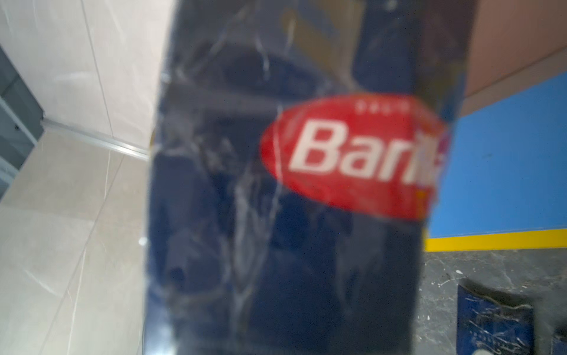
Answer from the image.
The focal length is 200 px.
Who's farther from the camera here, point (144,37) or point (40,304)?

point (40,304)

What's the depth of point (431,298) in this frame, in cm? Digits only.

39.0

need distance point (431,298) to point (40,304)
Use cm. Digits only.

105.6

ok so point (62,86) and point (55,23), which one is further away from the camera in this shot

point (62,86)

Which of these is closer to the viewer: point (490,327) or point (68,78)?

point (490,327)

